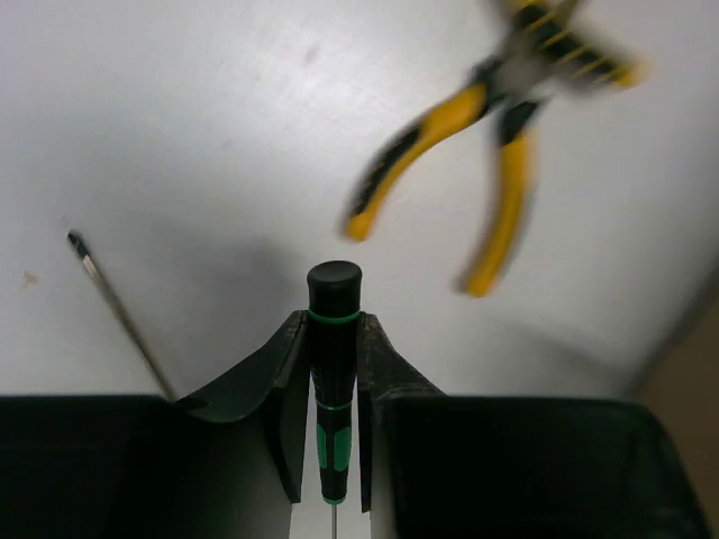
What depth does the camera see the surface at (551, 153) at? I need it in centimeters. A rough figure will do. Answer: 21 cm
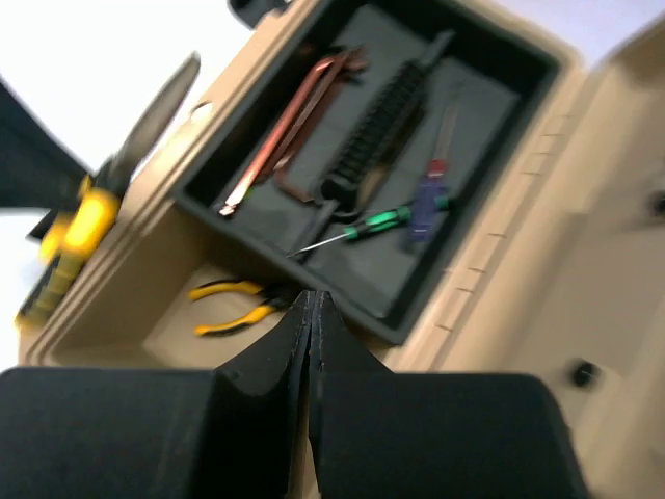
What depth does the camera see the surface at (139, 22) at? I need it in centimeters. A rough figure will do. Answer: 51 cm
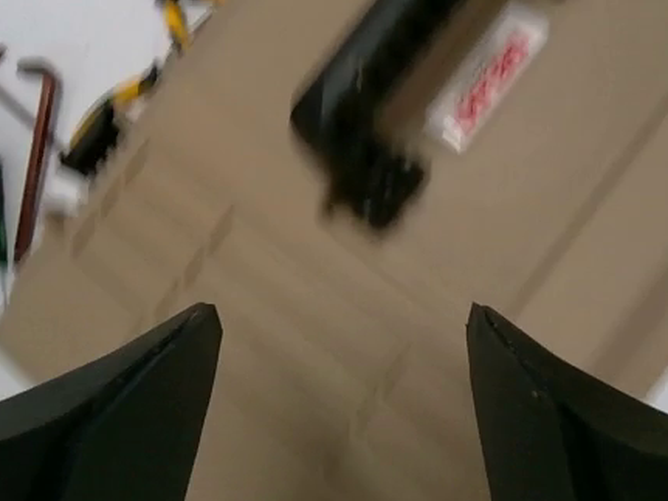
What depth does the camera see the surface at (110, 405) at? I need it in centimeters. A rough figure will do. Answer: 9 cm
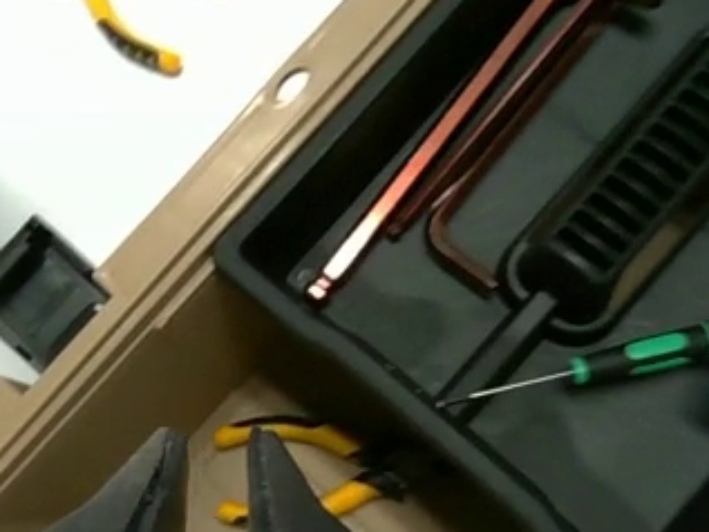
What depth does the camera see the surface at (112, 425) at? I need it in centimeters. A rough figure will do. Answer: 35 cm
